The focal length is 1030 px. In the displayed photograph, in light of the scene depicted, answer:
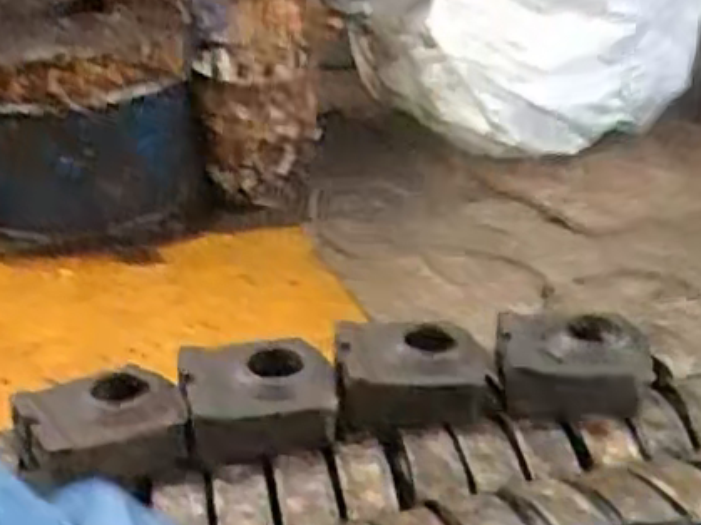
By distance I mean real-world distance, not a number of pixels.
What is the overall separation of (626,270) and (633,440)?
1038mm

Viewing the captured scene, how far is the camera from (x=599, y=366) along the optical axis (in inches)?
52.64

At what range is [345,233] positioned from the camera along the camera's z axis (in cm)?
247.4

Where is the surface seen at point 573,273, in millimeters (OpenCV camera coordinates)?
(493, 24, 2280)

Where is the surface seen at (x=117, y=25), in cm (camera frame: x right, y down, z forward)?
(-63.6, -64.7, 280.6)

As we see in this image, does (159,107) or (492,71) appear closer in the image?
(159,107)

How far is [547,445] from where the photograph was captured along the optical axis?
1292mm

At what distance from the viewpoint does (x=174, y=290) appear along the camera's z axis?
88.61 inches

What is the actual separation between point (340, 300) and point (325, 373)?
2.441 feet

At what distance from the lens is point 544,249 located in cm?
230.7

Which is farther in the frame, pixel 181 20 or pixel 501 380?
pixel 181 20

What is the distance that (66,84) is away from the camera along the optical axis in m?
2.496

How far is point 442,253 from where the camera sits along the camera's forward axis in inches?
93.84

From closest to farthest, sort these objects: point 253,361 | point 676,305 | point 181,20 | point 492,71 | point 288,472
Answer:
1. point 288,472
2. point 253,361
3. point 676,305
4. point 181,20
5. point 492,71

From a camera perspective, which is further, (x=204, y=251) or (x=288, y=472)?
(x=204, y=251)

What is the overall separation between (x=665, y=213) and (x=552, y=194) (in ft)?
0.972

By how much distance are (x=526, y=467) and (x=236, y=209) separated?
160.2 cm

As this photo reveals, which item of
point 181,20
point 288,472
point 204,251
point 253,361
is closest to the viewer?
point 288,472

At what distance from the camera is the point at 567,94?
283.9 cm

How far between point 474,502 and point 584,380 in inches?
9.47

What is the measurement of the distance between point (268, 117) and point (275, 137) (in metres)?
0.102

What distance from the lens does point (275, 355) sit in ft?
4.428

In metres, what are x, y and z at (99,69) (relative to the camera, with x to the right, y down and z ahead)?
(-0.598, -0.460, 2.442)
